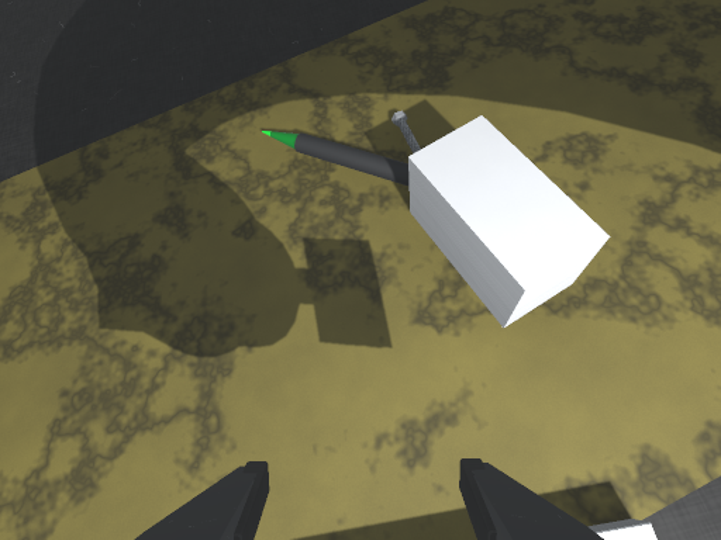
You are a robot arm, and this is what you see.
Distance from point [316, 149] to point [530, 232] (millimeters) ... 157
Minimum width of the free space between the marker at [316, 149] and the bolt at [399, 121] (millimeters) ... 7
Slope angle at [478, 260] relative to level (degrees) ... 90
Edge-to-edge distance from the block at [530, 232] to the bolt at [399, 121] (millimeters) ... 26
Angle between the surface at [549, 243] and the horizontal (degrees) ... 0
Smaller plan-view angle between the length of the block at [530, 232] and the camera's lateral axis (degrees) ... 59
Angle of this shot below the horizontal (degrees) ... 64
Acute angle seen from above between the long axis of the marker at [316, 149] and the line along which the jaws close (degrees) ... 26
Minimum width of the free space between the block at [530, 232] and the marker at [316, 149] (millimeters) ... 4
